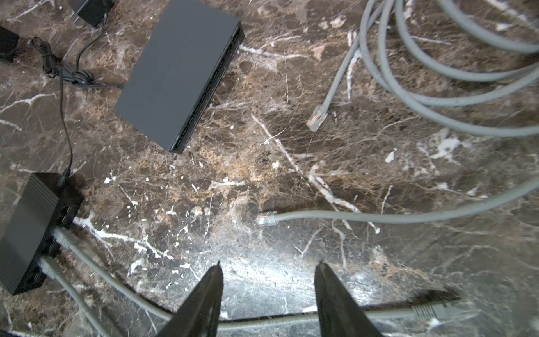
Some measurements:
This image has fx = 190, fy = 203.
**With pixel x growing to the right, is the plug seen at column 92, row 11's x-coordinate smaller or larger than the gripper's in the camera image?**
smaller

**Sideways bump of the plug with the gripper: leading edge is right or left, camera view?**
left

